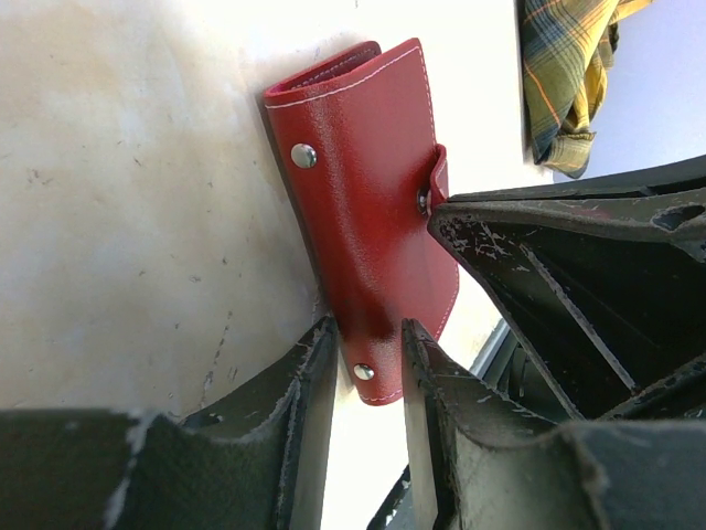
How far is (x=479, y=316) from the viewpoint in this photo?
298 millimetres

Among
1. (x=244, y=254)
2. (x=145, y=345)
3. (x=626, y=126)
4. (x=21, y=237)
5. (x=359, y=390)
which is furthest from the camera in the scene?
(x=626, y=126)

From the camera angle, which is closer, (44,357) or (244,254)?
(44,357)

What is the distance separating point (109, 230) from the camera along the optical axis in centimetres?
9.1

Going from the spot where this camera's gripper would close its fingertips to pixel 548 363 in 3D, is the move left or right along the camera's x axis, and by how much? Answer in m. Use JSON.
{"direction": "right", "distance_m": 0.053}

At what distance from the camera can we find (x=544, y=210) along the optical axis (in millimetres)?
123

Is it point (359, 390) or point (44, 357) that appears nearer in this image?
point (44, 357)

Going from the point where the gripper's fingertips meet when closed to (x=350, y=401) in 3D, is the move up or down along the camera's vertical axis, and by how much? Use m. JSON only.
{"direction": "down", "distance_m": 0.029}

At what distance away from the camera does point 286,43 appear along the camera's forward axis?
13.2 cm

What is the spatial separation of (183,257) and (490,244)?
0.09 metres

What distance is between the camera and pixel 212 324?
0.11 metres

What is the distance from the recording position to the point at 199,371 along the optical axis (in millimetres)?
111

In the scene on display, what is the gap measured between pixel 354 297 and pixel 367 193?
0.03 metres

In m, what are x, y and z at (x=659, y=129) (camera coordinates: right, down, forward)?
(0.333, -0.147, 0.506)

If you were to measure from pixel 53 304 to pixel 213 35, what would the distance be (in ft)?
0.23

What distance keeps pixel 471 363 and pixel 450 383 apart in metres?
0.21

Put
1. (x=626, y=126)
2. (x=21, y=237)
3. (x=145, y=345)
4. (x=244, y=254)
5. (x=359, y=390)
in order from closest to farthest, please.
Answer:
(x=21, y=237), (x=145, y=345), (x=244, y=254), (x=359, y=390), (x=626, y=126)

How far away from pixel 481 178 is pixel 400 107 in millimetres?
157

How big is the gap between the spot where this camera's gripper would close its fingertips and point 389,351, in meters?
0.01

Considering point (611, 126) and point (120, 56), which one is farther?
point (611, 126)

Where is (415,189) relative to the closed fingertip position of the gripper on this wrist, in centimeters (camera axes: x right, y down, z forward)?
(1.7, -4.5, 1.1)

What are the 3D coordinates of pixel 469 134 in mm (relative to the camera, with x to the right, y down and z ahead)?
(66, -74, 268)

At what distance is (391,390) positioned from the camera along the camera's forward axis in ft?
0.54

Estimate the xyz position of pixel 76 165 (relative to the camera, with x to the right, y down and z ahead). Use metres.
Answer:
(-0.049, -0.018, 0.085)

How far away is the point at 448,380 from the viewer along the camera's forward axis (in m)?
0.09

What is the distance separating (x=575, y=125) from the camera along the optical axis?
382 mm
